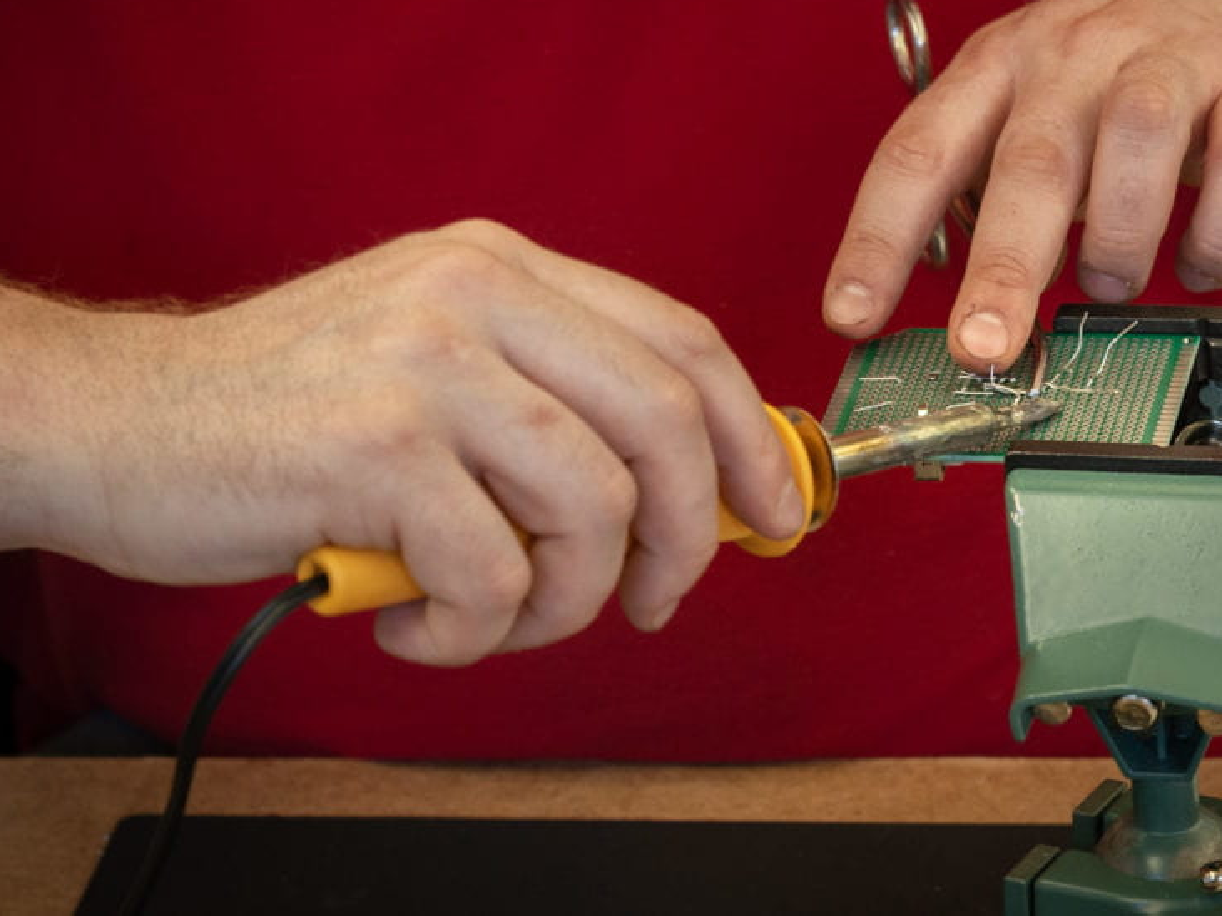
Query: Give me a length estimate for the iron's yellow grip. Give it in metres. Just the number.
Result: 0.111
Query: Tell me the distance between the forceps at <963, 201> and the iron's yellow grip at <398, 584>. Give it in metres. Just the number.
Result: 0.203
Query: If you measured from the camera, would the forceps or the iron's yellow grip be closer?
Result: iron's yellow grip
